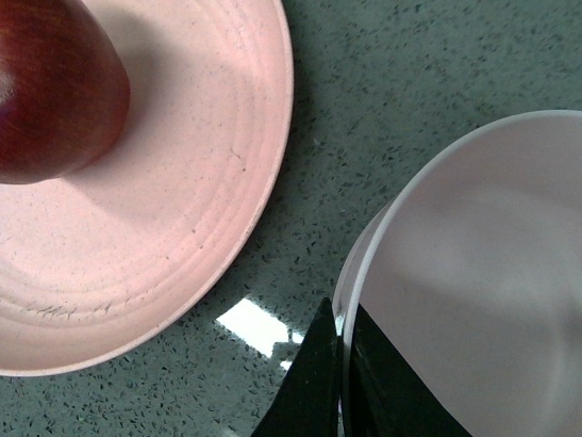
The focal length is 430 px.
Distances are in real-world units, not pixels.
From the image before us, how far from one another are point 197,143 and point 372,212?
0.08 metres

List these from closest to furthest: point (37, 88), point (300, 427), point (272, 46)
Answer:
point (300, 427), point (37, 88), point (272, 46)

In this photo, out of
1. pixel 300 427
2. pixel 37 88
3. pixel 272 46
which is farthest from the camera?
pixel 272 46

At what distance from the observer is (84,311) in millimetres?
186

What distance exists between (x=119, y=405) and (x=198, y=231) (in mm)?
85

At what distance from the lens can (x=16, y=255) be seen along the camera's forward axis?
0.649 feet

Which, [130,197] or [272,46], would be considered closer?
[272,46]

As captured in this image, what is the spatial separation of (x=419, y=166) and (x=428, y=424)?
126mm

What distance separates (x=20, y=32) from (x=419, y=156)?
14.8cm

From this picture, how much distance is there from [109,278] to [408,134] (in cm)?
14.4

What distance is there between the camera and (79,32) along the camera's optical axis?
0.15 metres

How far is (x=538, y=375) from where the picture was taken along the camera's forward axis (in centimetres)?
14.6

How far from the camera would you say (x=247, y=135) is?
7.16 inches

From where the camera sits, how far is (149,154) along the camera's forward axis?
19.5 cm

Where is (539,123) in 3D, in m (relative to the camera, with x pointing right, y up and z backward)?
(0.058, 0.022, -0.097)

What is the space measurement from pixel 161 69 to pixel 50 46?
0.07 m

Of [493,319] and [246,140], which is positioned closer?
[493,319]

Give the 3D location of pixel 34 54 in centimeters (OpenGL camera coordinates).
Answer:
(-8.1, 5.2, -13.3)

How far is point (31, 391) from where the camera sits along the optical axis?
19.6 centimetres

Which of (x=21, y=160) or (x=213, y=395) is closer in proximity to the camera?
(x=21, y=160)

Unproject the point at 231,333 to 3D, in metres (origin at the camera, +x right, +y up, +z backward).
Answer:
(-0.025, -0.049, -0.182)

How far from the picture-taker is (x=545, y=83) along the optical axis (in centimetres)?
17.1

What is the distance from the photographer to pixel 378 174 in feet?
0.58
